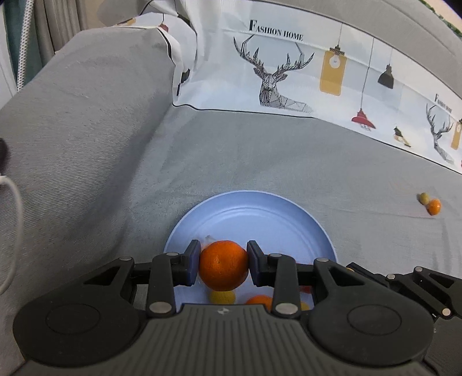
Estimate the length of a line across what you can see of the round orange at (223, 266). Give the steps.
Physical size ~ 3.2 cm
Endpoints: (223, 240), (223, 291)
Size in the image = 291 - 240 = 51 px
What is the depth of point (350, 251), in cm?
25.3
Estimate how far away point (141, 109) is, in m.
0.222
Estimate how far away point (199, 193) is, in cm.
28.6
